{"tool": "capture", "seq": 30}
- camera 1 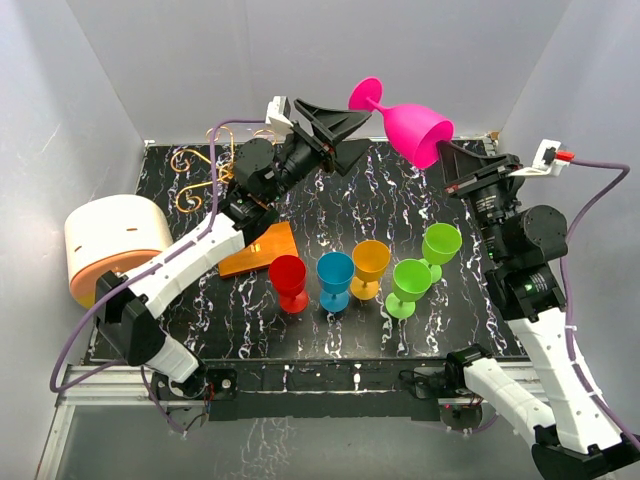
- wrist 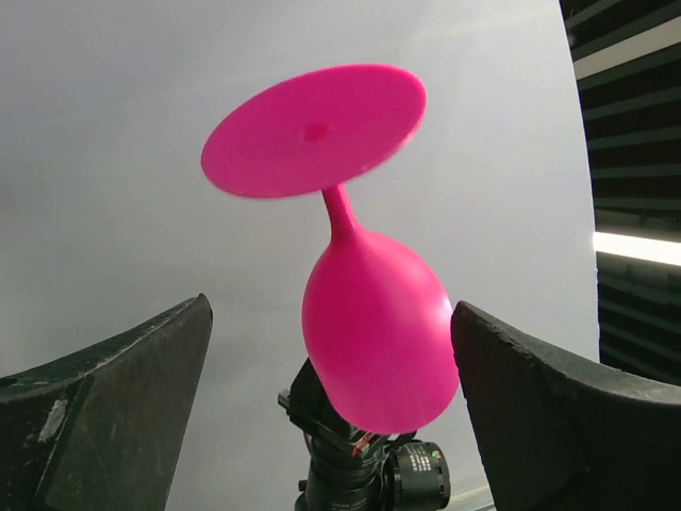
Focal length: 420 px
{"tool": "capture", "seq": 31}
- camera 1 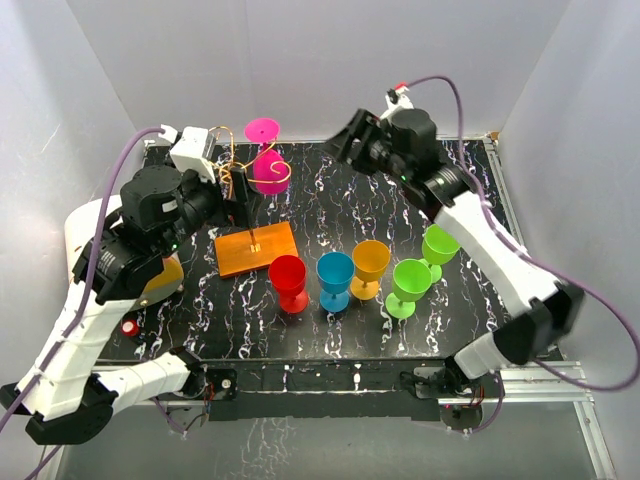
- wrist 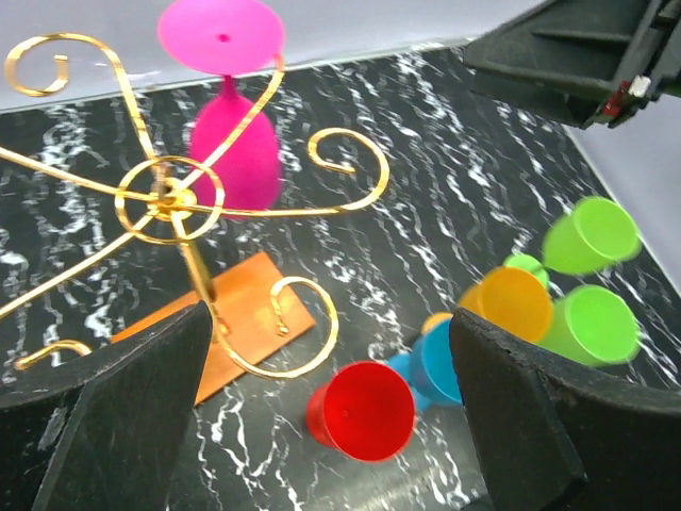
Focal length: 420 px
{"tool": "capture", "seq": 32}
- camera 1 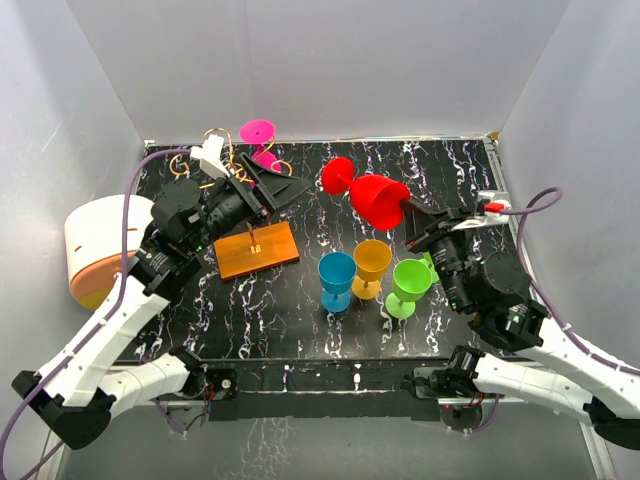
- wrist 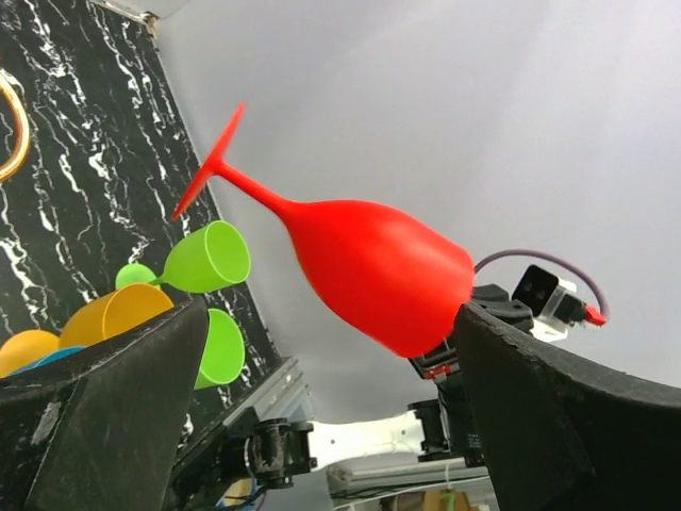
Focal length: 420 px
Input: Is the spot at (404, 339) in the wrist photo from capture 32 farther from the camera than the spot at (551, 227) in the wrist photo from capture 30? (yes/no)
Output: No
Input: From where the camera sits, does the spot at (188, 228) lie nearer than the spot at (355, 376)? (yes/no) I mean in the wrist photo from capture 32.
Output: Yes
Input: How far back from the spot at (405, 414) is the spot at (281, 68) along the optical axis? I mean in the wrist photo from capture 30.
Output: 397 mm
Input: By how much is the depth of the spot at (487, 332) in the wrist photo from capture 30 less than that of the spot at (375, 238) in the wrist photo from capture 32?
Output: 124 mm
